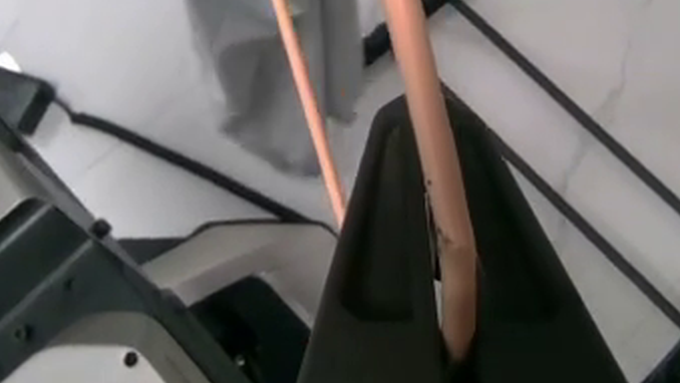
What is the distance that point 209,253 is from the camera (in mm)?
838

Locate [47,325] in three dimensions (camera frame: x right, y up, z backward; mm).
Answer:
(-162, -74, -374)

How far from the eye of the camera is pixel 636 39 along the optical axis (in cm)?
117.6

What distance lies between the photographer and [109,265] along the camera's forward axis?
0.38m

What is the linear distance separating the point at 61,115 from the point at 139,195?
8.48 inches

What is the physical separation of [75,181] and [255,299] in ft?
1.62

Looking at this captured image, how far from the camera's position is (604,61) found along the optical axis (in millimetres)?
1168

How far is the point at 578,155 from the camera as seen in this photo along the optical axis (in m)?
1.12

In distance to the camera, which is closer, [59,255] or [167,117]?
[59,255]

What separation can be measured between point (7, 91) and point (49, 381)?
0.94m

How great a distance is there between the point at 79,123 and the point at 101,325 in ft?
2.97

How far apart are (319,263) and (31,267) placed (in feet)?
1.70

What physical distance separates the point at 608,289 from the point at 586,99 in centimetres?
33.9

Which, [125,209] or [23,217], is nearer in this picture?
[23,217]

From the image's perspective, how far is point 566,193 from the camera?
3.624ft

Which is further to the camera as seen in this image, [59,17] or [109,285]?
[59,17]

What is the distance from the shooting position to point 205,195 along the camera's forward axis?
114.3cm

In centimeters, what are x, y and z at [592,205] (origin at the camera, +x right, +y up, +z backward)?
(42.9, -2.3, -109.5)

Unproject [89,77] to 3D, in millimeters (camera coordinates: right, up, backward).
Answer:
(-461, 212, -1205)

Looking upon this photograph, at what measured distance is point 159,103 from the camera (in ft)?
3.90

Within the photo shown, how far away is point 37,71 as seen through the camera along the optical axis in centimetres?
121.1
